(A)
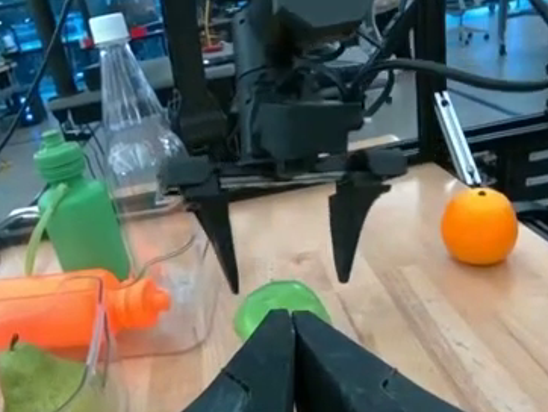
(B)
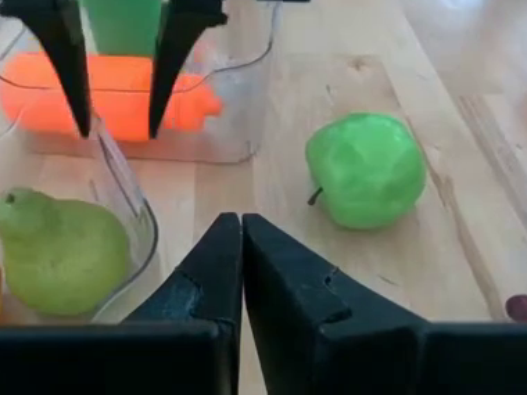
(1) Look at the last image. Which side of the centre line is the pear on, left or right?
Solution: left
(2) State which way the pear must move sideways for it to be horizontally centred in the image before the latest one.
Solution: right
